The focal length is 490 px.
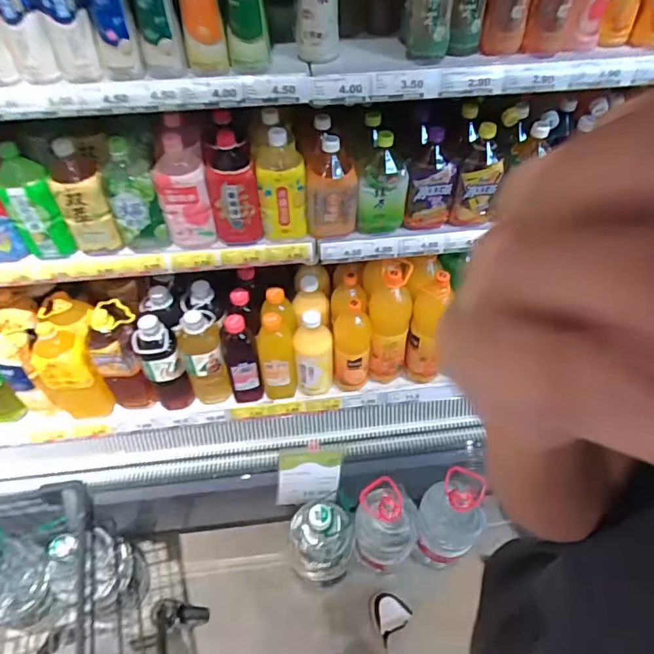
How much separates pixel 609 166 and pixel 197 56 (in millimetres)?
732

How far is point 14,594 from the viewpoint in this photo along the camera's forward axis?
106.5 cm

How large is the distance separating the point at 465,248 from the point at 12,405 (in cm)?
105.9

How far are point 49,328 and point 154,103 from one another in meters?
0.533

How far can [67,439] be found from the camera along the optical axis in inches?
44.41

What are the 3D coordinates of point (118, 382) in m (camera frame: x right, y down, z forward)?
(-0.495, 0.131, 1.161)

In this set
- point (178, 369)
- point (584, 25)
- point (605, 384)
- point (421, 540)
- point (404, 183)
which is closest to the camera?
point (605, 384)

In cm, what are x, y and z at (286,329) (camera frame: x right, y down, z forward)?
(-9.2, 0.7, 110.0)

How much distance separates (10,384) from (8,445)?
16.7 cm

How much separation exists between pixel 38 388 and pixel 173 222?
0.499 m

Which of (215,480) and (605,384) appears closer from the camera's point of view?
(605,384)

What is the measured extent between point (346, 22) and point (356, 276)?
49.1cm

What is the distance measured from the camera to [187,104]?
2.304 ft

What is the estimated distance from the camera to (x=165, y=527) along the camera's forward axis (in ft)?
4.069

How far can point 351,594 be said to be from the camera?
1288 mm

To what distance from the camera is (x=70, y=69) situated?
66.8cm

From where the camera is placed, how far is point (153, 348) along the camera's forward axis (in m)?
1.017

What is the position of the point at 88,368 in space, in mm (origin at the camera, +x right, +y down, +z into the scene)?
(-506, 88, 1038)

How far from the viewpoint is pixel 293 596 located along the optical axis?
1.280 metres

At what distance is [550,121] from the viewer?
2.942 feet

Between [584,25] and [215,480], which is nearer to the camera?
[584,25]

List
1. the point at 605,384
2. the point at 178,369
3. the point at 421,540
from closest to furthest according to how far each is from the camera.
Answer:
the point at 605,384, the point at 178,369, the point at 421,540

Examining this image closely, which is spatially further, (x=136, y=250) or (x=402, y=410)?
(x=402, y=410)
